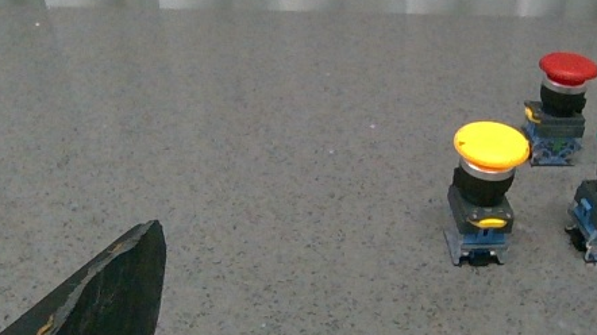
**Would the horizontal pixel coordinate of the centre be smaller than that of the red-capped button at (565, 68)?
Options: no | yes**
yes

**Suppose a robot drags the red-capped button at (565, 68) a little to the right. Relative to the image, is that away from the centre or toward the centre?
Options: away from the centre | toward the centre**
away from the centre

